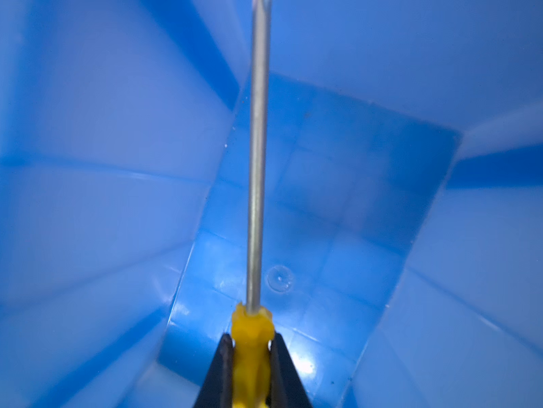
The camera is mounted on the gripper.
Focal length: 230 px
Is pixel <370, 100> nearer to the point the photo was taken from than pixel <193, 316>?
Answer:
Yes
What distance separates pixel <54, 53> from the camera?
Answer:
5.1 cm
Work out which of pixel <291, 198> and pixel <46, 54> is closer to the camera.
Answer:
Pixel <46, 54>
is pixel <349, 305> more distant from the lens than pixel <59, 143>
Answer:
Yes
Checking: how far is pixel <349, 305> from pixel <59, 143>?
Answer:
15.7 cm
